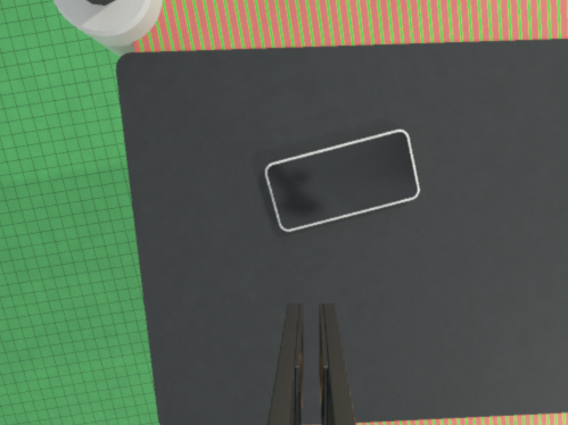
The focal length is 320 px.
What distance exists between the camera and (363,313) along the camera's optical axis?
336 mm

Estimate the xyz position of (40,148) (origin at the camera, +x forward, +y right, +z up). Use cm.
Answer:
(110.0, -76.9, 20.0)

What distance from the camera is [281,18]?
0.312m

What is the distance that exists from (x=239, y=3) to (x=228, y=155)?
138mm

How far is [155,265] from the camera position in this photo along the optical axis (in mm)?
343

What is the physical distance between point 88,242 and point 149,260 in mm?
936

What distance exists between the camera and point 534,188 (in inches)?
12.33

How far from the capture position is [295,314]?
97mm

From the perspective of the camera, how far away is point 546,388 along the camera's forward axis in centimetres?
33.4

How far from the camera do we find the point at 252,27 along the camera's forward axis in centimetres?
31.5

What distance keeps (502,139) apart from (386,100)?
123 mm

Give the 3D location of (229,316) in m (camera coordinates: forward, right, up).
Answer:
(0.344, -0.057, -0.112)

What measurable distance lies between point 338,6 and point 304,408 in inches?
16.34

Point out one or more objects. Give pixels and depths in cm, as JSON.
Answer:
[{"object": "phone", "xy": [343, 180], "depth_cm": 31.5}]

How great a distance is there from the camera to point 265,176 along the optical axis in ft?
1.073
